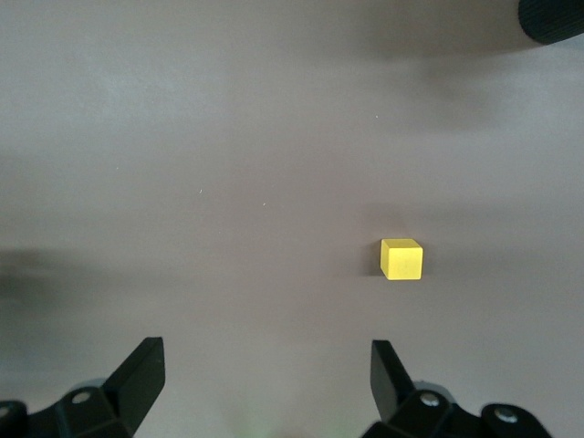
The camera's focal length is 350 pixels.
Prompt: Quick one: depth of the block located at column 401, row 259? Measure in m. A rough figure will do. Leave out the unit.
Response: 0.51

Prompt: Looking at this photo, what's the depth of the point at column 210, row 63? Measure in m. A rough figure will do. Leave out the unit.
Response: 0.50

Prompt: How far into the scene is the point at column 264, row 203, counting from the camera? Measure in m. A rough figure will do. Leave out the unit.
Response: 0.55

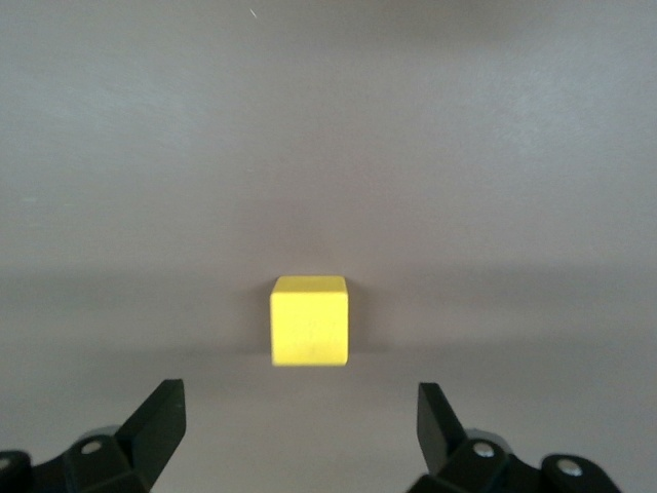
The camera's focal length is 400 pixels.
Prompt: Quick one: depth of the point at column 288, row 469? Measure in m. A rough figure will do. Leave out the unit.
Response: 0.33

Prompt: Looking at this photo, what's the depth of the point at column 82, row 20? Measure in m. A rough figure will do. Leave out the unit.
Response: 0.27

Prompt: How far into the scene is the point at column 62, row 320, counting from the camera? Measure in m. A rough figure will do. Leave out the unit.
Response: 0.30

